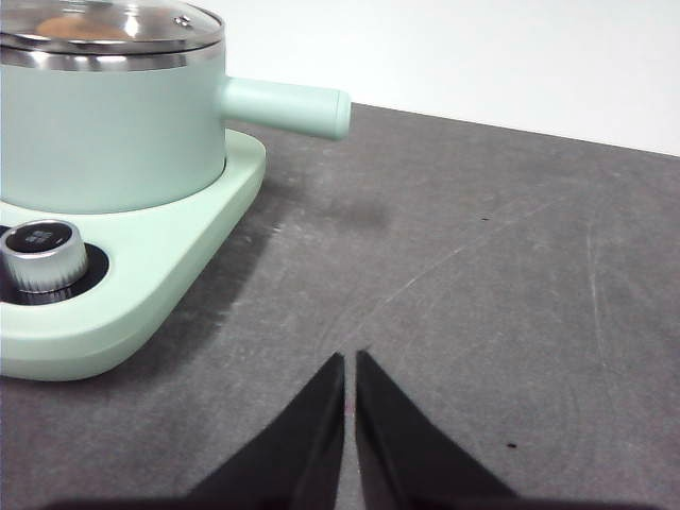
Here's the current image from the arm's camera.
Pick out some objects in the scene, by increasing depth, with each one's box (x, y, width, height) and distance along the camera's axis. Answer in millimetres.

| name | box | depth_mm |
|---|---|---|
| mint green pot | [0, 40, 351, 174] | 250 |
| mint green induction cooker | [0, 0, 351, 380] | 271 |

